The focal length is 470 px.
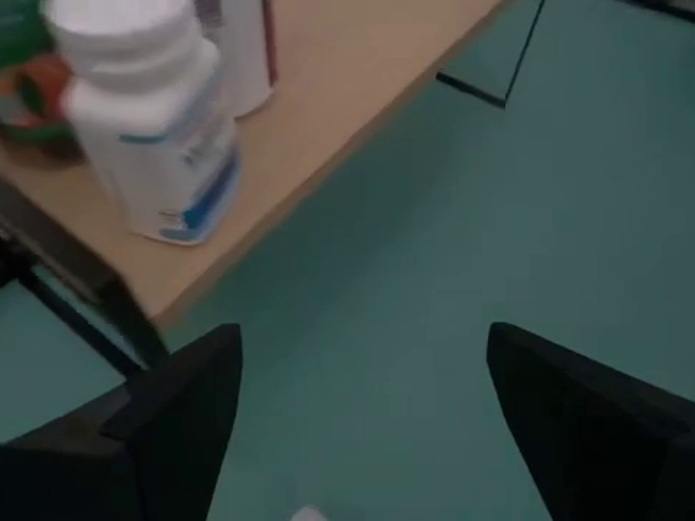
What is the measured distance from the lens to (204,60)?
0.483 feet

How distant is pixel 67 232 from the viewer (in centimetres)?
14.2

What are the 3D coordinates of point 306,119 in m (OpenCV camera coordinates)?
(-0.020, -0.069, 0.228)

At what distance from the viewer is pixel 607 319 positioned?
34.3 cm

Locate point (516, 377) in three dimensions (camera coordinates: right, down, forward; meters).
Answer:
(0.034, 0.023, 0.095)

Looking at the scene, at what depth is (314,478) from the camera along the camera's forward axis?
0.272m

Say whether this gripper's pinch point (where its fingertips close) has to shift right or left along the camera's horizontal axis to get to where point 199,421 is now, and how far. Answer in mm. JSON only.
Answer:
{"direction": "left", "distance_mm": 30}

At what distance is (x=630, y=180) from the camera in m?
0.422

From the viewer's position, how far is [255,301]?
0.336 meters

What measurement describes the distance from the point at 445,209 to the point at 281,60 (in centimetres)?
19.4

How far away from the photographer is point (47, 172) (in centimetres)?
20.1

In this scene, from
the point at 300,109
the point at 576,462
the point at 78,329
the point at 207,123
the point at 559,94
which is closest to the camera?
the point at 576,462

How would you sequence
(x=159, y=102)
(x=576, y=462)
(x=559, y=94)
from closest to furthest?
(x=576, y=462) → (x=159, y=102) → (x=559, y=94)

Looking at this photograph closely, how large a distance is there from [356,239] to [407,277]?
0.050 meters

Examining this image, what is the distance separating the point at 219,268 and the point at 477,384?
0.662 ft

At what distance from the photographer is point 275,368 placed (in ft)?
1.013

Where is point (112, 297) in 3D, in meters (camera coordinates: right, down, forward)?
(-0.071, 0.011, 0.137)

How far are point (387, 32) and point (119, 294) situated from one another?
217mm

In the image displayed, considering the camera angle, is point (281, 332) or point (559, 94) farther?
point (559, 94)

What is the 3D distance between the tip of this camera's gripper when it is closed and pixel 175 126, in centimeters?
9.0

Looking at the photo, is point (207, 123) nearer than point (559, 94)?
Yes

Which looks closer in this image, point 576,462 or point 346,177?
point 576,462

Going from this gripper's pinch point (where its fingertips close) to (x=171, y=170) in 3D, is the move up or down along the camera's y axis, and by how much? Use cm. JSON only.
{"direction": "up", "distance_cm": 5.0}

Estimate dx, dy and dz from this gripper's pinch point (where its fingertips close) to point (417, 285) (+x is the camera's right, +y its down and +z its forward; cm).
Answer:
(4.7, -0.1, 24.1)

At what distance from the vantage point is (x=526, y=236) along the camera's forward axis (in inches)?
15.01

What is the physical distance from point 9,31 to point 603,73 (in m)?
0.540

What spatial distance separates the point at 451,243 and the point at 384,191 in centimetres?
7.3
